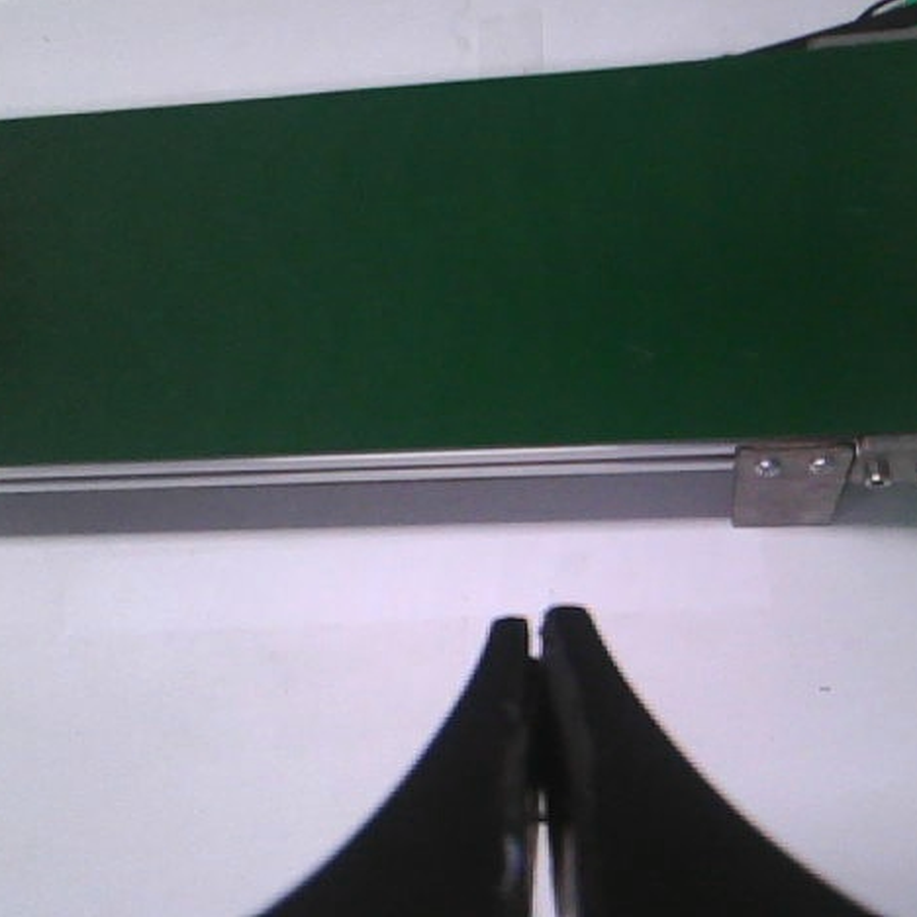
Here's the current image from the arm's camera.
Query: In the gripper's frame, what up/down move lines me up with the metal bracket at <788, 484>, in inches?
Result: 2.1 in down
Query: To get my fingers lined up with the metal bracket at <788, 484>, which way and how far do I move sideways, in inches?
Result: 3.0 in to the right
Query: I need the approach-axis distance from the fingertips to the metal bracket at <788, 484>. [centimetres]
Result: 18.1 cm
